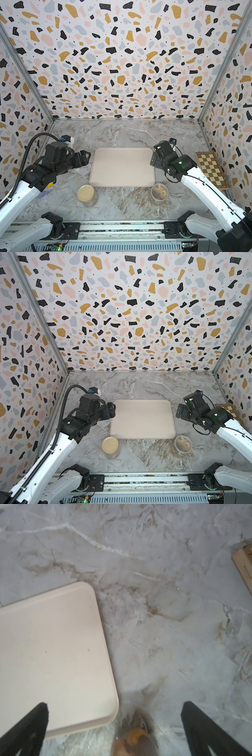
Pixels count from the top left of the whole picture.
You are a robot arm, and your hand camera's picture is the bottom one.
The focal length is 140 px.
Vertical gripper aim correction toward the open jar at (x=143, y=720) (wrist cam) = down
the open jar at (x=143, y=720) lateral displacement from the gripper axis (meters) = right by 0.05
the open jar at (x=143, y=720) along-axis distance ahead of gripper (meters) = 0.10
